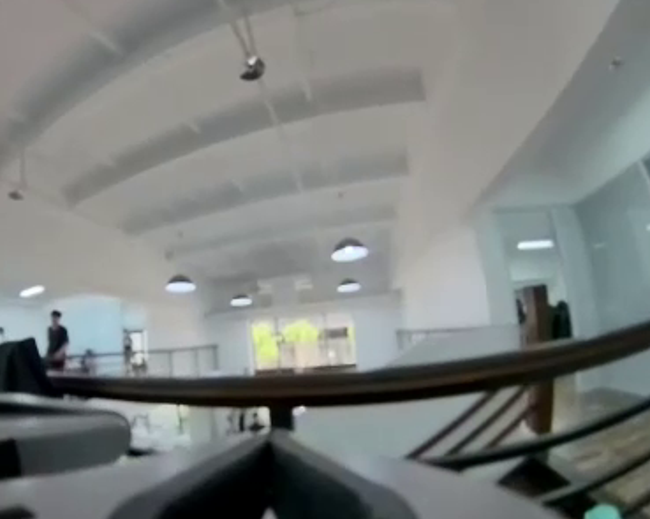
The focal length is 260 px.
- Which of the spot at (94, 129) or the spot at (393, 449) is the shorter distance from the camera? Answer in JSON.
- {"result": "spot at (393, 449)"}
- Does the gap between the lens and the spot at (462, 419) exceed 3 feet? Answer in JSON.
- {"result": true}
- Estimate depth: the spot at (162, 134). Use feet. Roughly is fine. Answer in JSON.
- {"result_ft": 9}
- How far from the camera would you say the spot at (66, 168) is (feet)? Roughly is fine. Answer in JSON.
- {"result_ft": 8}
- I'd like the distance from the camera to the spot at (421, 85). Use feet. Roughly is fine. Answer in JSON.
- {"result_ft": 10}
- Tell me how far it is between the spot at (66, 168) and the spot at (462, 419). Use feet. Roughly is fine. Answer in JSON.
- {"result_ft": 17}
